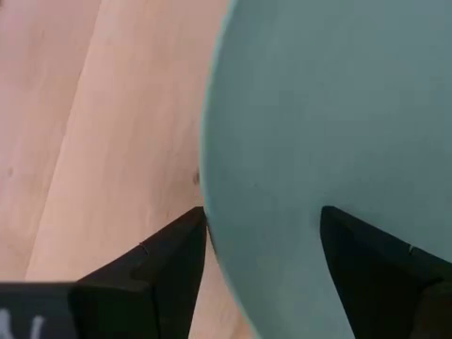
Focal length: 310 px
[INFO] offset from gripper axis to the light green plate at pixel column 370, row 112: right by 3 cm and up by 4 cm
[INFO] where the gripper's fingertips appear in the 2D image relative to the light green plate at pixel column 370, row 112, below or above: below
